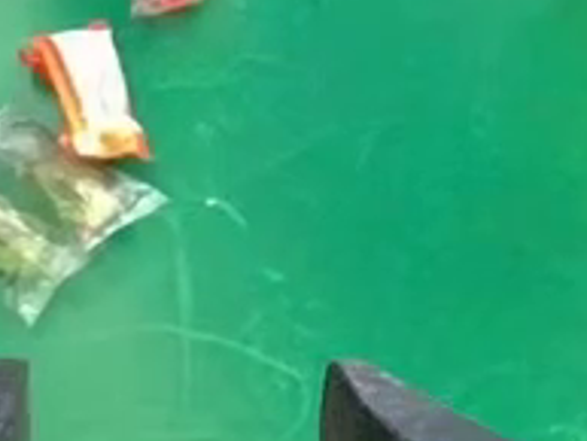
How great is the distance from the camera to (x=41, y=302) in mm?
333

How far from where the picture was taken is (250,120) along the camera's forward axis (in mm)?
372

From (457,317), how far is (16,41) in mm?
209

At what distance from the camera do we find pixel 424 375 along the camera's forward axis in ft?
1.042

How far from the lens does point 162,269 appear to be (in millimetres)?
341

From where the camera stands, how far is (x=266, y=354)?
324mm

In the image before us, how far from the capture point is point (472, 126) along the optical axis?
1.196ft

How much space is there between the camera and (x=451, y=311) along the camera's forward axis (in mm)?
329

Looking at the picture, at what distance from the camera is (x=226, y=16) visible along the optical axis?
1.307 feet

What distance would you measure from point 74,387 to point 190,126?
110 mm

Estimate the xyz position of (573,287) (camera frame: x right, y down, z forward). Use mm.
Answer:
(86, 21, 331)

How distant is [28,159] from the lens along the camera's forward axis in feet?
1.154

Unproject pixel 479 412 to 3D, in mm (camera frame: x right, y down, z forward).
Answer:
(54, 58, 311)

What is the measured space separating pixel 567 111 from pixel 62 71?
179 millimetres

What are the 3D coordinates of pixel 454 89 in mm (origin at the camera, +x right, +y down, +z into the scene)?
(56, -47, 374)

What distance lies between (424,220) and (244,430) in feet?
0.310
